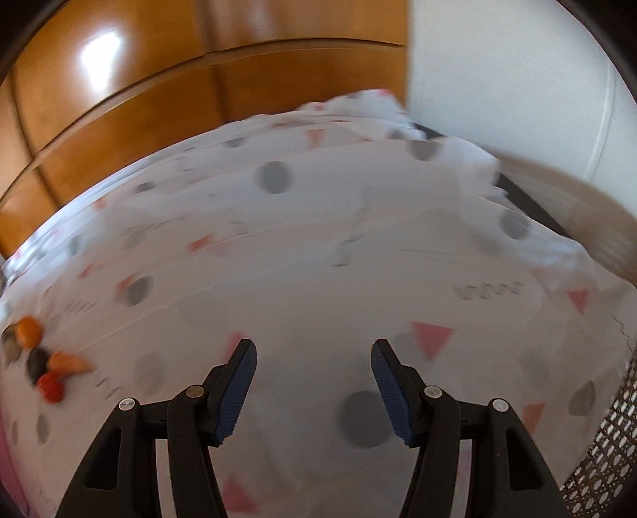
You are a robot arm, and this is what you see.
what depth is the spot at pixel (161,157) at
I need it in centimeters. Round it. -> 31 centimeters.
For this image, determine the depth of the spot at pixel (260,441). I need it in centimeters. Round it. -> 10 centimeters.
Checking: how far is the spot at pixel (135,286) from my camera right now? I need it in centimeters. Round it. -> 17 centimeters.
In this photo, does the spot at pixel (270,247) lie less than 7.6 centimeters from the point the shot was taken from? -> No.
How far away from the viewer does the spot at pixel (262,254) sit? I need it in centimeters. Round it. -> 18 centimeters.
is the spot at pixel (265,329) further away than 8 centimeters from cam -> Yes.
